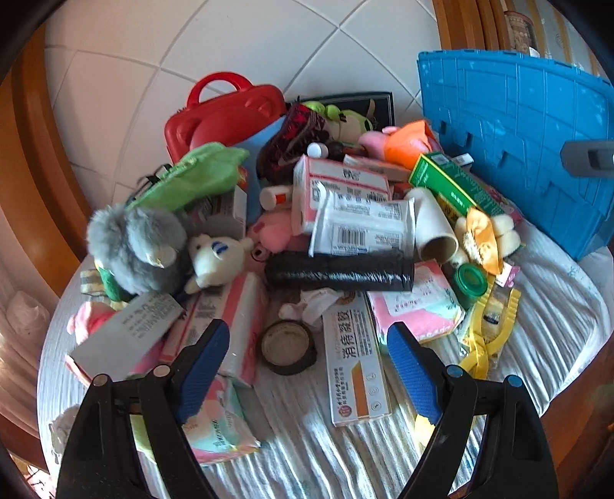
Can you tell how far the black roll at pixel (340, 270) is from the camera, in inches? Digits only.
8.3
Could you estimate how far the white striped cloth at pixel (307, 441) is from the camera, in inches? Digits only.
6.0
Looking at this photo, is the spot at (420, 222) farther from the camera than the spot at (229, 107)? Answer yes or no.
no
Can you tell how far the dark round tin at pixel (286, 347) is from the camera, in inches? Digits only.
8.6
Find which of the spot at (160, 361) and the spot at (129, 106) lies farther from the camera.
spot at (129, 106)
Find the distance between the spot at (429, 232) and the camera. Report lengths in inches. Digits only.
8.4
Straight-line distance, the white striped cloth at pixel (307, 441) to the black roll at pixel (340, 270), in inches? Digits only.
6.1
